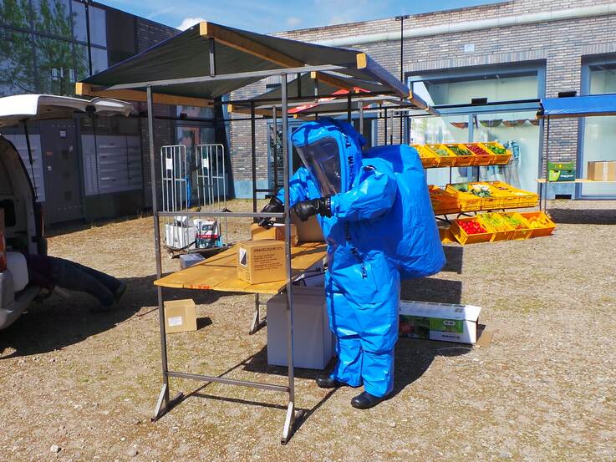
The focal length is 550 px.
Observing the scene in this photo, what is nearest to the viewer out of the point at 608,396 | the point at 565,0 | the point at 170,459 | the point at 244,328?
the point at 170,459

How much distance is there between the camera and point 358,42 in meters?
17.3

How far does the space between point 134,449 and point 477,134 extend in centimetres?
1502

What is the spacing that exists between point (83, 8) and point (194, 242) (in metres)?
7.87

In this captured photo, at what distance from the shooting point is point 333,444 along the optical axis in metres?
3.36

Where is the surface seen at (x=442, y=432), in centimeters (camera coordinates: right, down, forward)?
(85, 128, 349)

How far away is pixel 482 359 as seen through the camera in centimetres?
465

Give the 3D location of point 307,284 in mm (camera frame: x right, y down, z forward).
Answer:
(-8, 495, 5048)

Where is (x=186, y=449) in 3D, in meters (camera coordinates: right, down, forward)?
(-0.75, 1.34, 3.34)

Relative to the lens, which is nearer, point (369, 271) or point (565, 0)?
point (369, 271)

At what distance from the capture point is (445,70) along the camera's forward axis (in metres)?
16.6

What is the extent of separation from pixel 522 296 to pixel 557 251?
302cm

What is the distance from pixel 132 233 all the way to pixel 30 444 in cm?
882

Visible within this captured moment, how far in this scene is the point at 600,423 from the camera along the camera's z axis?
358cm

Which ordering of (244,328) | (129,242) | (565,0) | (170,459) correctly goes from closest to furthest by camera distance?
1. (170,459)
2. (244,328)
3. (129,242)
4. (565,0)

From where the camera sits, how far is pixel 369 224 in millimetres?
3702

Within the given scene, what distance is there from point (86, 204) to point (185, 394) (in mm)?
10369

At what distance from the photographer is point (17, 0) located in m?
11.5

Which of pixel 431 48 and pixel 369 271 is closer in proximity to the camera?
pixel 369 271

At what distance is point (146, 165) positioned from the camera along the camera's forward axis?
51.0ft

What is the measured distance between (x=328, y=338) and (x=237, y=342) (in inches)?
41.2

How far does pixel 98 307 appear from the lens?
20.2 ft

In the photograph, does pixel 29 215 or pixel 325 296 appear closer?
pixel 325 296
